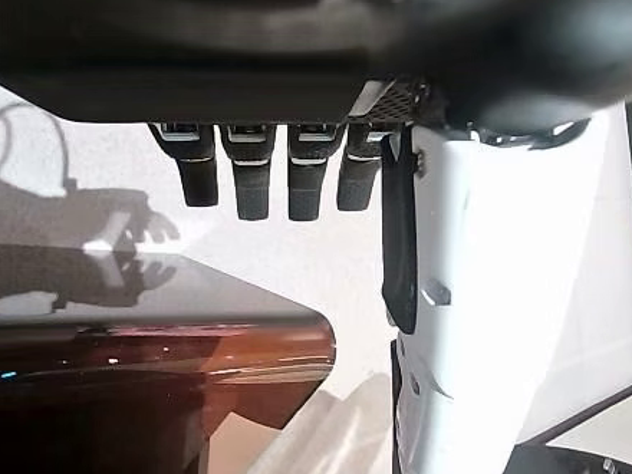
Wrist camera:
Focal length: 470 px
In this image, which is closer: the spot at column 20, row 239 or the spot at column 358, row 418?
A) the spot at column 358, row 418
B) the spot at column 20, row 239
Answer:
B
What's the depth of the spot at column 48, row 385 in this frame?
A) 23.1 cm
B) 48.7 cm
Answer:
A
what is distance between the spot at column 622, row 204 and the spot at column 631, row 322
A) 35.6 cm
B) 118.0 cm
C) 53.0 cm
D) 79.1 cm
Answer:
A
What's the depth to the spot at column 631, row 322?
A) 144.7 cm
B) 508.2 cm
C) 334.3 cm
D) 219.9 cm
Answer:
A
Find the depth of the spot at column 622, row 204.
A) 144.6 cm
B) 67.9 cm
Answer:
A
